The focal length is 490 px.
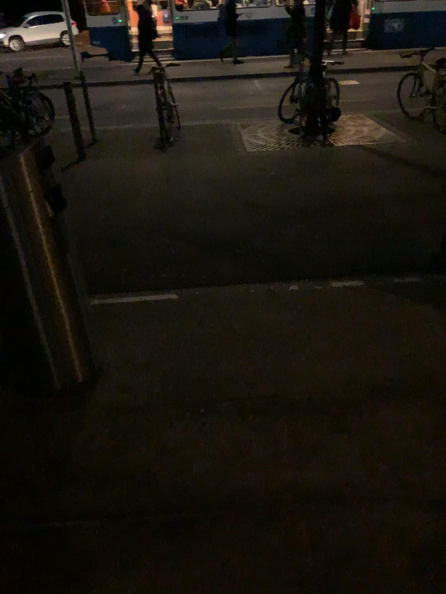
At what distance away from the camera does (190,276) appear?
11.0 feet

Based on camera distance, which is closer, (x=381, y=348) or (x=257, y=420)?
(x=257, y=420)

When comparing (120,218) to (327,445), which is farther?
(120,218)

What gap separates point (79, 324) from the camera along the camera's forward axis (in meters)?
2.06

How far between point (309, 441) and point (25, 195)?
53.1 inches

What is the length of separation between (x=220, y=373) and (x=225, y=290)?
0.75 m

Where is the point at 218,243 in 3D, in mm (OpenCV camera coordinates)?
(-28, -365, 3820)

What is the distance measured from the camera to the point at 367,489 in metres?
1.63

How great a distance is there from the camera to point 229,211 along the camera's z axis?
4406 mm

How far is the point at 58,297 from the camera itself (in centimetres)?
192

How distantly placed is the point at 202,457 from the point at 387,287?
1.54 meters

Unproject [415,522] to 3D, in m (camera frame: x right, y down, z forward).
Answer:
(0.60, 0.72, 1.52)

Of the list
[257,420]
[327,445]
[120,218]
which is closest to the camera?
[327,445]

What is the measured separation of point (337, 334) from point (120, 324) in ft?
3.65

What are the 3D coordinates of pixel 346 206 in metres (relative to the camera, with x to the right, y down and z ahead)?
(1.11, -0.75, 4.39)

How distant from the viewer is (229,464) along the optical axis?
68.8 inches

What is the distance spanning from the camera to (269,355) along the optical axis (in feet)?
7.48

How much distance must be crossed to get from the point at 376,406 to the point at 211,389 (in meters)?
0.67

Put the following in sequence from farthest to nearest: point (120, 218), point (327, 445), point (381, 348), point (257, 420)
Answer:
1. point (120, 218)
2. point (381, 348)
3. point (257, 420)
4. point (327, 445)

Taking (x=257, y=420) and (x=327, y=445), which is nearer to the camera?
(x=327, y=445)

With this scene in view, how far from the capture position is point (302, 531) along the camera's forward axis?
1518 millimetres

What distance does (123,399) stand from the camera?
208 cm

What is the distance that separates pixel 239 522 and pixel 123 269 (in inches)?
90.0
